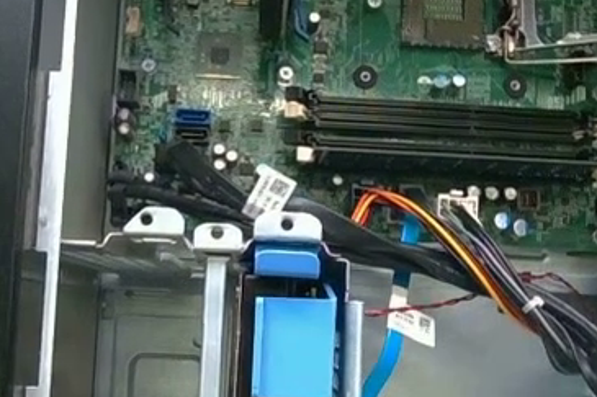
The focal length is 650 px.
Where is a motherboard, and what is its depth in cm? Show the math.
Position in the image: (318, 4)
Edge pixels: (120, 53), (583, 53)
Span in the image = 583 - 120 = 463 px
Physical span ≈ 22.7 cm
Distance from the camera = focal length · physical span / span in the image = 650 · 22.7 / 463 = 31.9 cm
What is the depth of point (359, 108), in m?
0.31
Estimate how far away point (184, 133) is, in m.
0.31
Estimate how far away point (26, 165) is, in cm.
15.3
